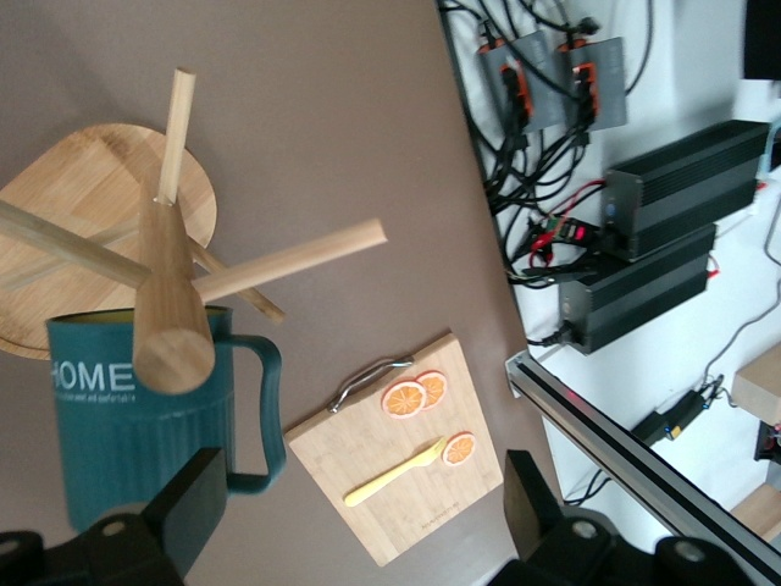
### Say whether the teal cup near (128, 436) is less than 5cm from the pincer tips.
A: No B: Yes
A

